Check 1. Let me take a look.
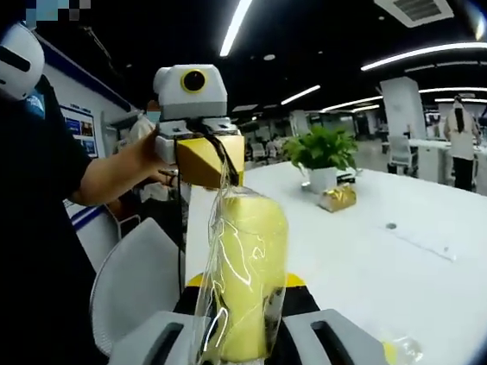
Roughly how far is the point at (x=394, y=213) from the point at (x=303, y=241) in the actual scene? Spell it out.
Thirty-five centimetres.
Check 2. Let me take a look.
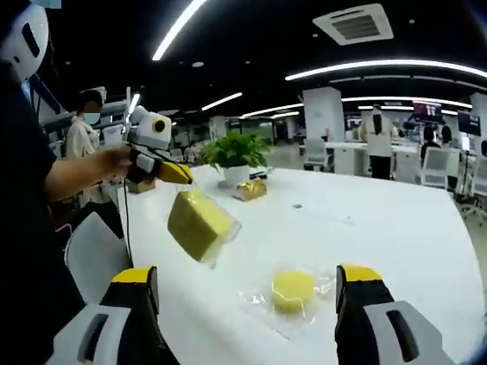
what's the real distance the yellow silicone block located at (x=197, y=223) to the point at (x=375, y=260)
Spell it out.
Thirty-nine centimetres.
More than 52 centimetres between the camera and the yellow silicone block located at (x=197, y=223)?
No.
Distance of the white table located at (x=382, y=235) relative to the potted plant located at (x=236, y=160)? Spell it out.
Seventy-six centimetres.
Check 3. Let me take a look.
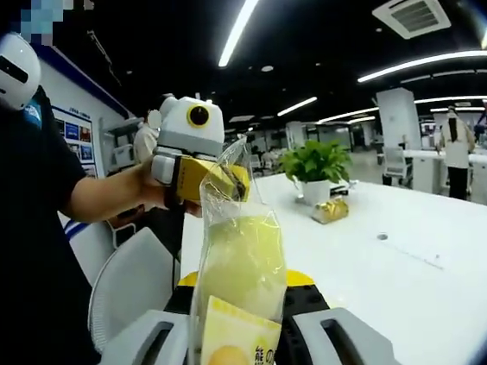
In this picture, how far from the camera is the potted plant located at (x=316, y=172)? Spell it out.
Seventy-eight centimetres.
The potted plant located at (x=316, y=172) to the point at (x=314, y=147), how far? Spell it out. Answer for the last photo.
Twelve centimetres.
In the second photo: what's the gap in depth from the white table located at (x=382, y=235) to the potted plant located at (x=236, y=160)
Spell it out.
Fifty-seven centimetres.
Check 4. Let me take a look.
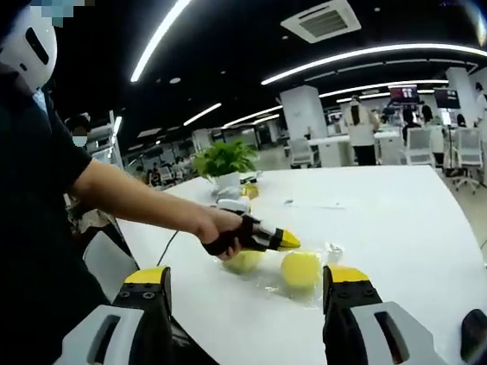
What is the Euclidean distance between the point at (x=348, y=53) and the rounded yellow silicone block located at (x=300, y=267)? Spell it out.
Four hundred eighteen centimetres.
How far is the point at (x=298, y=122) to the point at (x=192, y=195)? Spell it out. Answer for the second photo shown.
Five hundred eighty-one centimetres.
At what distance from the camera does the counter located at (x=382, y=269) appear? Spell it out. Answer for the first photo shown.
Twenty-eight centimetres.
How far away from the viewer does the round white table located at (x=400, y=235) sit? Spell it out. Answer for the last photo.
Thirty-one centimetres.
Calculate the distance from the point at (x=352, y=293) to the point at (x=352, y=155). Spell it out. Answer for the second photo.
Three hundred twenty-six centimetres.
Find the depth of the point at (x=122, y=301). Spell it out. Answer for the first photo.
Twenty centimetres.
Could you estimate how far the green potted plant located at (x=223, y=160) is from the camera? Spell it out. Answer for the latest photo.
Ninety-nine centimetres.
